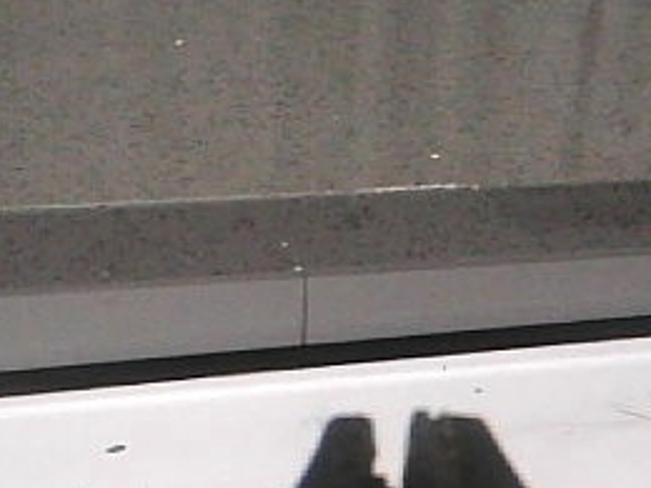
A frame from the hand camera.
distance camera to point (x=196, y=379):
578 mm.
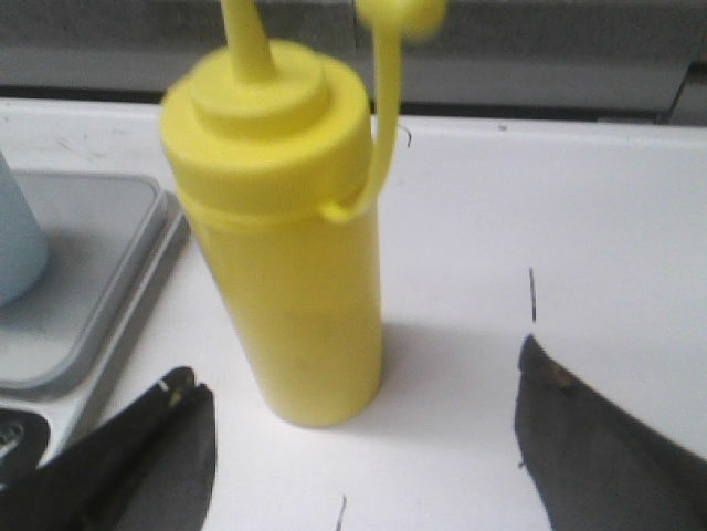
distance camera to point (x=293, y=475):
242 mm.
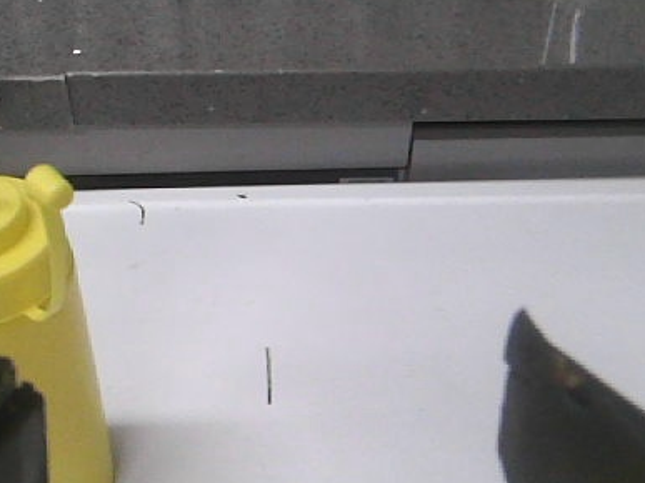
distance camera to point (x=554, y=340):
474 mm.
